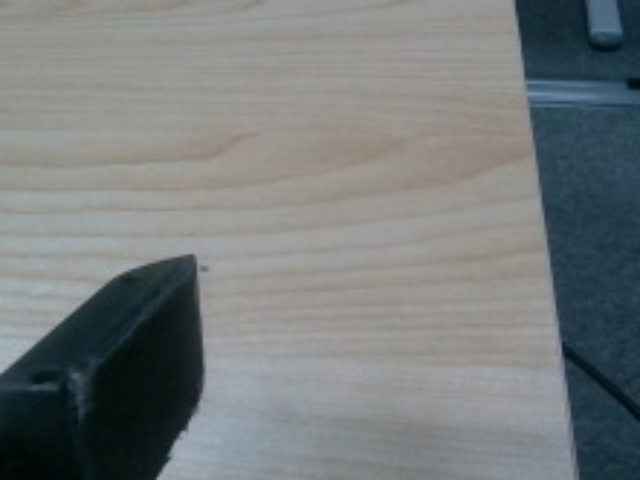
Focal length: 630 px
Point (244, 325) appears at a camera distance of 16 centimetres.
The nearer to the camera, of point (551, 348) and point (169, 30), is point (551, 348).
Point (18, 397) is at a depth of 6 centimetres.
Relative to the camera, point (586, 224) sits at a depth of 100 centimetres.
